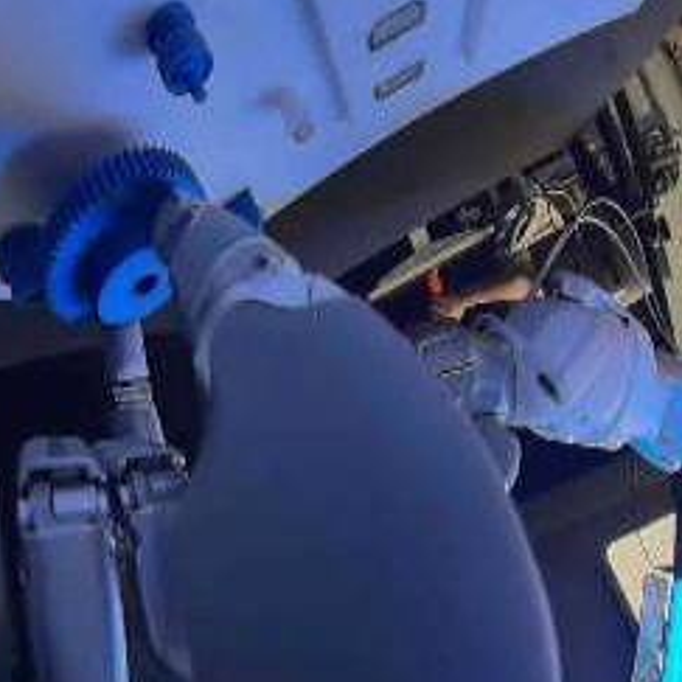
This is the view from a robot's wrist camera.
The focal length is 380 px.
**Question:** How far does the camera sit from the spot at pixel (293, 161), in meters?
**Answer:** 0.198 meters

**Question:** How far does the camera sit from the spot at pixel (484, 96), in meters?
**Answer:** 0.251 meters

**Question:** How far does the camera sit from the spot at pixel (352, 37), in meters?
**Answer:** 0.120 meters

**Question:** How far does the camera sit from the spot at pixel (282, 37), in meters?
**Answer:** 0.111 meters

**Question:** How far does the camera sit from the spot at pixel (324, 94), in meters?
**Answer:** 0.154 meters

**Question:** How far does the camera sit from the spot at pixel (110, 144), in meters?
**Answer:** 0.103 meters

